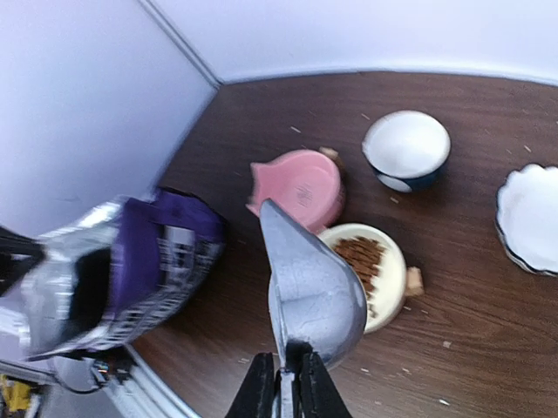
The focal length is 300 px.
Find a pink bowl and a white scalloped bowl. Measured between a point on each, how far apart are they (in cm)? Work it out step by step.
Pink bowl: at (301, 180), depth ≈ 45.4 cm
White scalloped bowl: at (527, 198), depth ≈ 28.3 cm
Gap in the image plane ≈ 28.1 cm
Depth gap = 45.4 − 28.3 = 17.1 cm
Straight-line distance = √(gap in the image plane² + depth gap²) = √(28.1² + 17.1²) = 32.9 cm
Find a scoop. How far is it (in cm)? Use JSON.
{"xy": [316, 295], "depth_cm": 9.9}
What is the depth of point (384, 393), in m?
0.281
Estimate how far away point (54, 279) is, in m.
0.229
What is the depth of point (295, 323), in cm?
9.3
